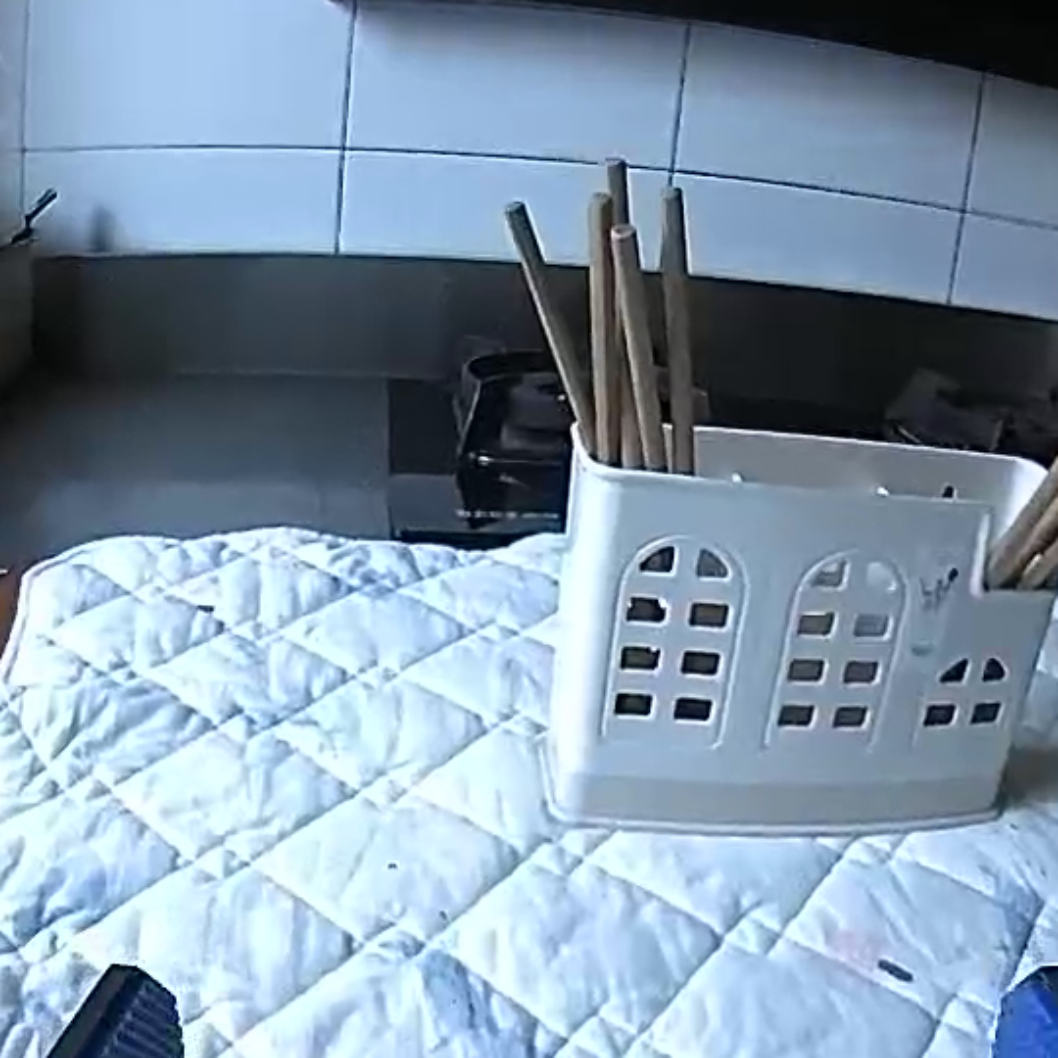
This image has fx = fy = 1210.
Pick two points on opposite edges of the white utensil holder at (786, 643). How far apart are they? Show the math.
Actual size ~ 15.6 cm
Opposite edges: (788, 829), (820, 437)
Size in the image = sqrt((820 - 788)**2 + (829 - 437)**2) = 393 px
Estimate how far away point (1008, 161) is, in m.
1.192
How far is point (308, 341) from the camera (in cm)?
114.6
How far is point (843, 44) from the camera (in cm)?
111.4
